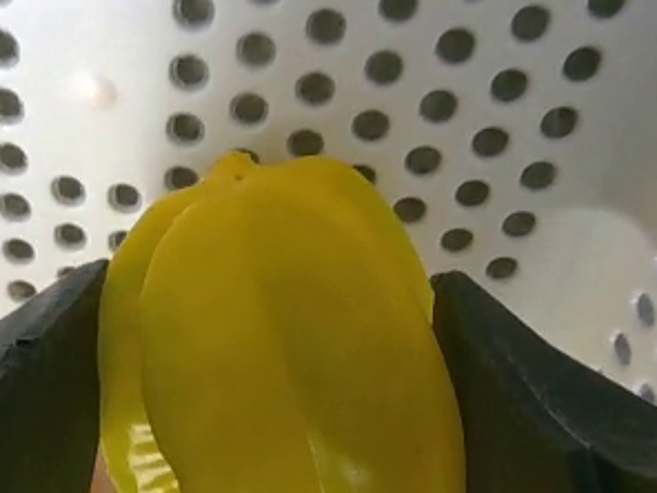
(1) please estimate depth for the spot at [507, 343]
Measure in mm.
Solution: 108 millimeters.
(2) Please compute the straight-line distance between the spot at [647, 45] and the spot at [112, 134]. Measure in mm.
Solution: 92 millimeters.
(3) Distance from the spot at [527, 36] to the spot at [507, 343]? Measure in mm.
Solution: 57 millimeters.
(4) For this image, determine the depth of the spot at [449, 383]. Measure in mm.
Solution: 125 millimeters.
